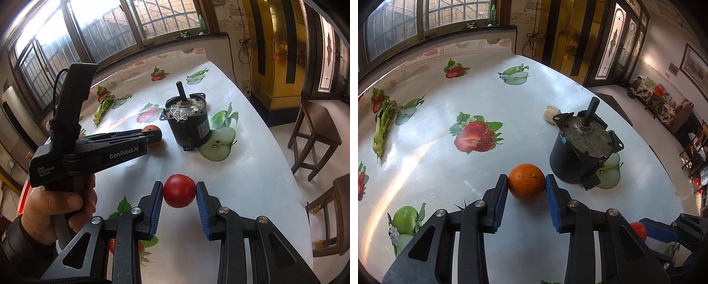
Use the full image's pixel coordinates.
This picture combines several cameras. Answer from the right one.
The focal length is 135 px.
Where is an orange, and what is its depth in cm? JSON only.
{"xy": [527, 182], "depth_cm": 11.0}
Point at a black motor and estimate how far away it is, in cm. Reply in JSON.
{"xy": [583, 153], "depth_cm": 10.3}
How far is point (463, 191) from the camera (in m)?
0.127
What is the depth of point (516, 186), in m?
0.111
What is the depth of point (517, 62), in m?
0.329
